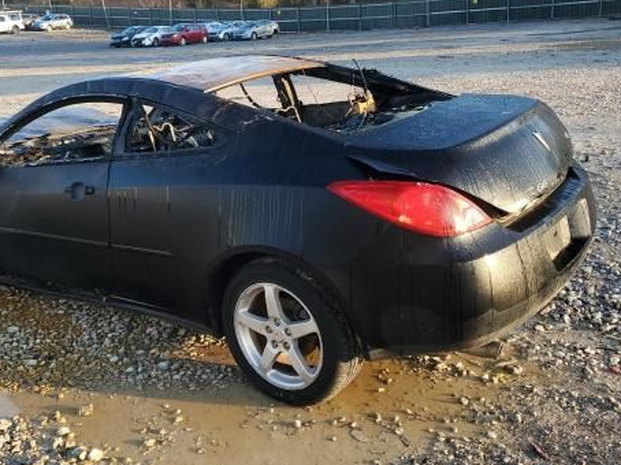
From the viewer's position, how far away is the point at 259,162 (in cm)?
325

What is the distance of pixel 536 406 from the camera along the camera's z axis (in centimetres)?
335

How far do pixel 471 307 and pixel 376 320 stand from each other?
0.39 m

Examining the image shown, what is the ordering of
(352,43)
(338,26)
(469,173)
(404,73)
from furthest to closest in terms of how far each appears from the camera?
(338,26), (352,43), (404,73), (469,173)

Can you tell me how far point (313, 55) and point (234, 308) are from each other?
28.0 metres

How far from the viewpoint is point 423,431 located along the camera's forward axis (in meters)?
3.23

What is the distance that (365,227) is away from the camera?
2944 mm

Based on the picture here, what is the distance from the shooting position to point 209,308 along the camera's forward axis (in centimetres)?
357

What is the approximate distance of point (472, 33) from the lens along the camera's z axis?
3672 centimetres

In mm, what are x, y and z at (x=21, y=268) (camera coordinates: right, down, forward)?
(-1844, 231, 4456)

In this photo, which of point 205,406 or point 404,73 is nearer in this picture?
point 205,406

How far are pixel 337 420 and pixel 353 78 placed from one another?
2279mm

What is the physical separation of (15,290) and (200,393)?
7.23ft

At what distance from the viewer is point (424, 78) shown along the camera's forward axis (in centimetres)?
1727

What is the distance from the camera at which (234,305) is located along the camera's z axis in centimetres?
343

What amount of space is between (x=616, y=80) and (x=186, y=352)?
1312 centimetres

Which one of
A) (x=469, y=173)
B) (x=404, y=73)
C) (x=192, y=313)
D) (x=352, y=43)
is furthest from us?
(x=352, y=43)

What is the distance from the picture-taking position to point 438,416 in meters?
3.34

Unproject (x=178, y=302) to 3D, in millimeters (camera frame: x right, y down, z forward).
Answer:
(-688, 366, 3677)

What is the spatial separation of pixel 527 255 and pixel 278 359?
4.17ft

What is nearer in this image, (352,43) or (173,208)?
(173,208)

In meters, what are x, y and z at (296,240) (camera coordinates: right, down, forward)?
(-0.06, 0.03, 3.08)

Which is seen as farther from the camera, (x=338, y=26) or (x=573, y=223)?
(x=338, y=26)
